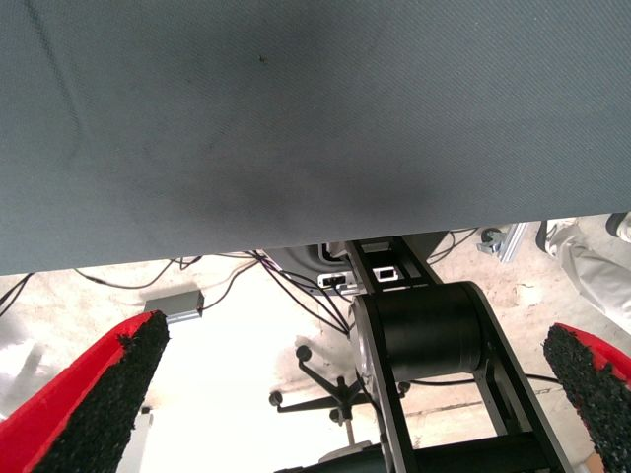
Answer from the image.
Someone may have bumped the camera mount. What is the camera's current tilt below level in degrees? 52
